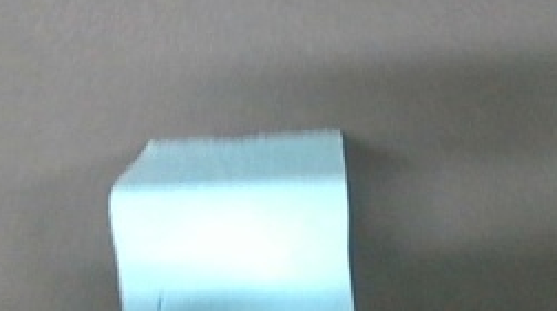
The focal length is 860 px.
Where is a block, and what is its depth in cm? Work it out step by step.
Position in the image: (237, 283)
Edges: (121, 295), (352, 278)
Size in pixels = sqrt((352 - 121)^2 + (295 - 278)^2) = 232 px
Actual size ≈ 5.6 cm
Distance = focal length * actual size / size in pixels = 860 * 5.6 / 232 = 20.8 cm
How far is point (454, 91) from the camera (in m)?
0.25
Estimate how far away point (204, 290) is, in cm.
20.4
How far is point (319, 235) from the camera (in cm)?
20.2
